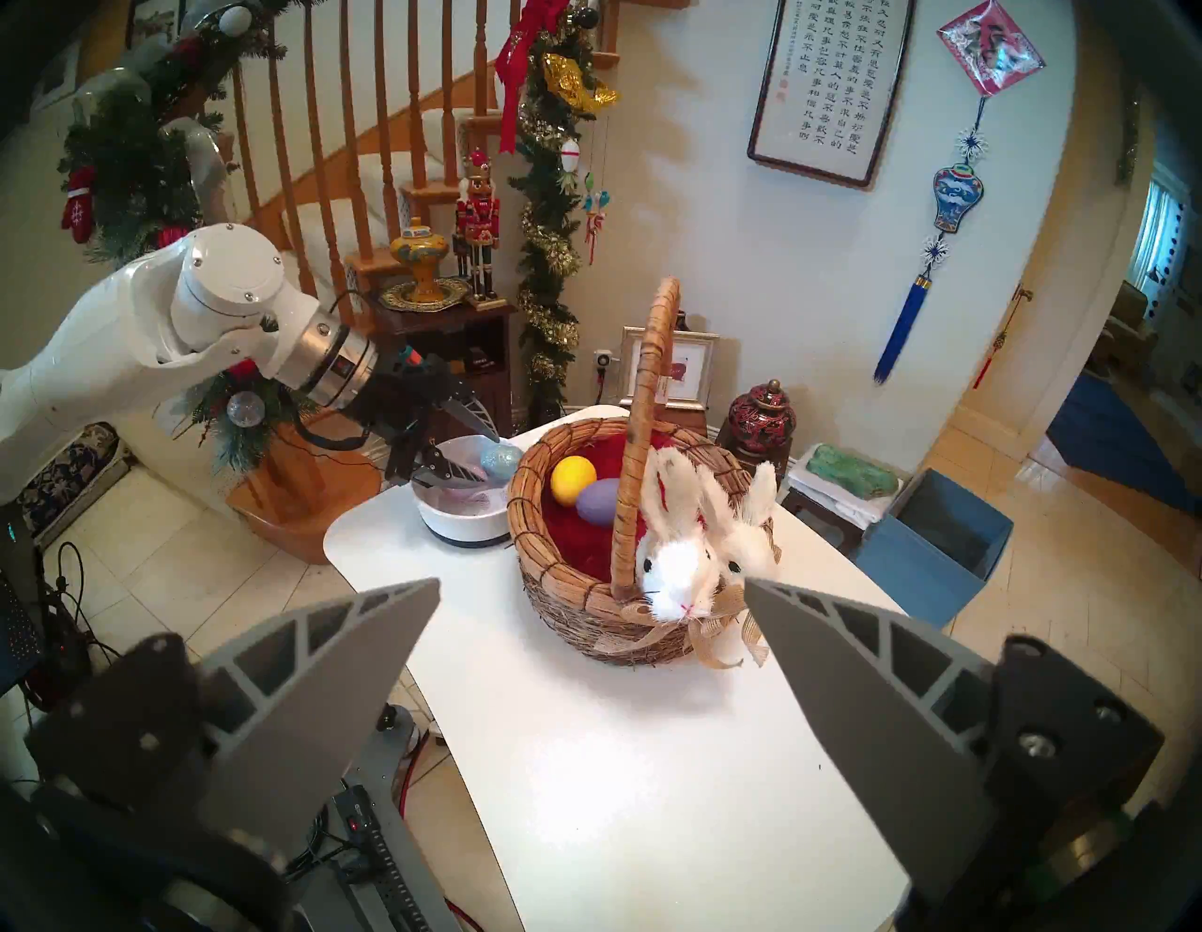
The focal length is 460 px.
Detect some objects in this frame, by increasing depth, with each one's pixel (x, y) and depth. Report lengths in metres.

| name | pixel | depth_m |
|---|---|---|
| white plush bunny | [677, 571] | 0.276 |
| white plush bunny | [743, 548] | 0.301 |
| wicker basket | [611, 623] | 0.316 |
| purple egg | [596, 504] | 0.371 |
| yellow egg | [573, 474] | 0.397 |
| white bowl | [489, 526] | 0.465 |
| blue vase hanging ornament | [957, 188] | 0.973 |
| framed calligraphy | [833, 69] | 0.988 |
| red nutcracker figurine | [478, 213] | 1.058 |
| yellow ceramic urn | [418, 247] | 1.102 |
| red nutcracker figurine | [461, 250] | 1.196 |
| blue vase hanging ornament | [594, 206] | 1.214 |
| blue storage bin | [939, 544] | 1.458 |
| framed calligraphy | [687, 386] | 1.575 |

